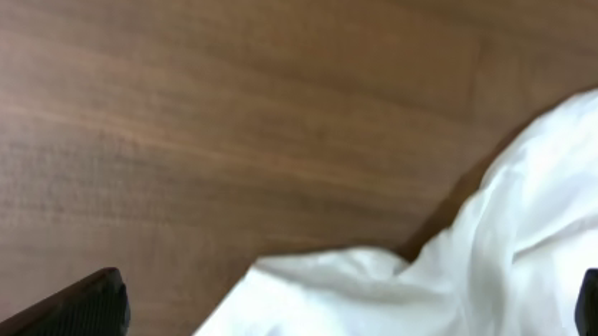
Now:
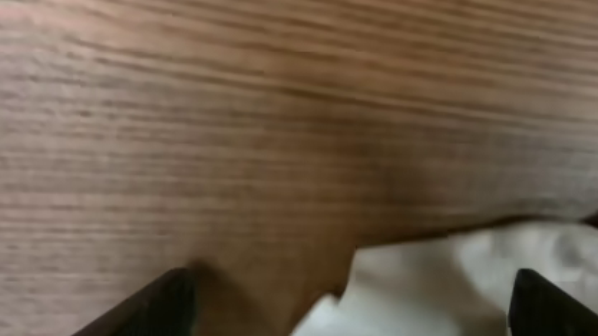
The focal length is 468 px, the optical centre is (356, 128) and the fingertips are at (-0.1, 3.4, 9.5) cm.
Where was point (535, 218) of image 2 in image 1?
[361, 245]
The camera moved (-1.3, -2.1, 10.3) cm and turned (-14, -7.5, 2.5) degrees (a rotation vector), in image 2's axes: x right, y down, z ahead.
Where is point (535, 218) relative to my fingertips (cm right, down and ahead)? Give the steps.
Match in image 1: (361, 245)
Lens distortion: small
With the camera's turn undone = (361, 245) rotated by (14, 7.5, -2.5) degrees = (424, 127)
Shift in x = 424 − 535 = -111 px
Pixels from centre = 424 − 356 = 68 px
Depth = (focal length × move right − pixels from centre × move ahead) ÷ shift = (468 × (-1.3) − 68 × 10.3) ÷ (-111) = (-608.4 − 700.4) ÷ (-111) = -1308.8 ÷ (-111) = 11.8 cm
Right of the camera = (x − centre x) × depth ÷ focal length = (535 − 356) × 11.8 ÷ 468 = 4.5 cm
Down from the camera = (y − centre y) × depth ÷ focal length = (218 − 128) × 11.8 ÷ 468 = 2.3 cm
Offset = (right, down, depth) − fingertips = (4.5, 2.3, 11.8) − (-0.1, 3.4, 9.5) = (4.6, -1.1, 2.3) cm
Would closing now pinch that exact spot? no
